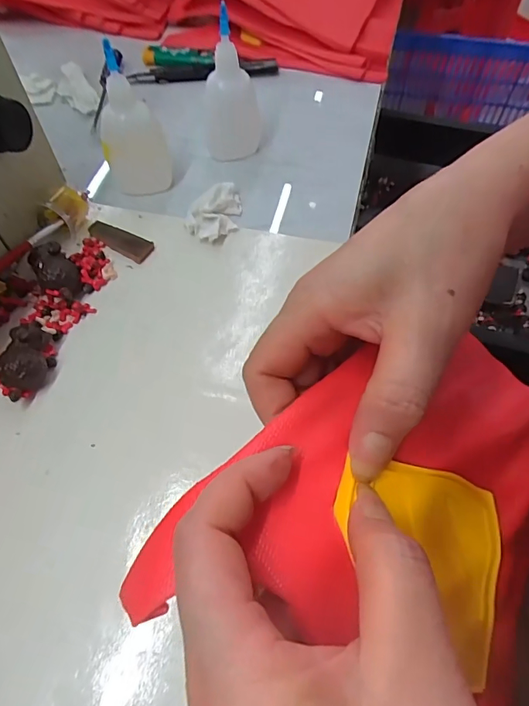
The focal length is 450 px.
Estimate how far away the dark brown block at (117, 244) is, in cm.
32.1
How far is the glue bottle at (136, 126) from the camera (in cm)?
32.2
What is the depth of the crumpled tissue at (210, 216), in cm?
33.1
